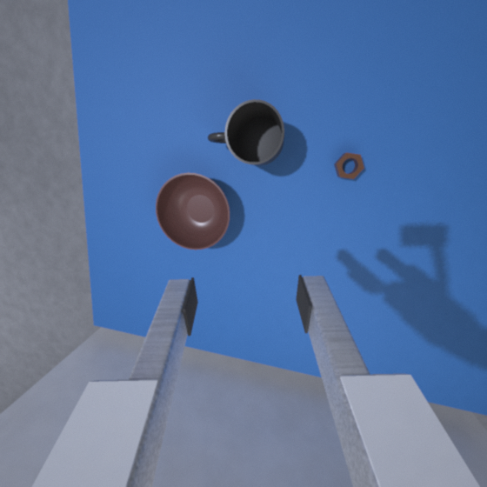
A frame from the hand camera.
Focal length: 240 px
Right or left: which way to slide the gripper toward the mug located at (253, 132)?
From what I can see, right.

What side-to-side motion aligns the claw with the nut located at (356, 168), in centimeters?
I'd say 18.6 centimeters to the right.

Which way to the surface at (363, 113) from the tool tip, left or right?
right

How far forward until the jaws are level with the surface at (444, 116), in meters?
About 0.320 meters.

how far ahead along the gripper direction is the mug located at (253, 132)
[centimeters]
Looks like 36.0 centimeters.

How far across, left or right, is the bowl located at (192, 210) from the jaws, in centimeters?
10.0 centimeters to the left, more or less.

